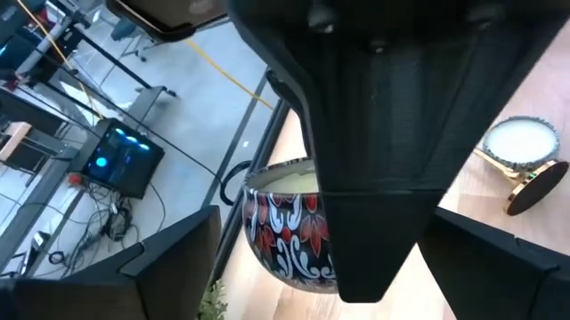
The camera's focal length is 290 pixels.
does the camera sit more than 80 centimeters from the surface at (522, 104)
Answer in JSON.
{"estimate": false}
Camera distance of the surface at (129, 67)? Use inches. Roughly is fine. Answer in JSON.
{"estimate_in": 140}
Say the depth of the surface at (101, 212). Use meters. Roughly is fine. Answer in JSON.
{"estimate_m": 2.43}
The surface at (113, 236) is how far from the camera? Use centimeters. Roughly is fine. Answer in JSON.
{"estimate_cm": 222}
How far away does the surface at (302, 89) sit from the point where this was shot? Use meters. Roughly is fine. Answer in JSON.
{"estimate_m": 0.05}
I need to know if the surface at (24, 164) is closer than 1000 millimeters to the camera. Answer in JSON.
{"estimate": false}
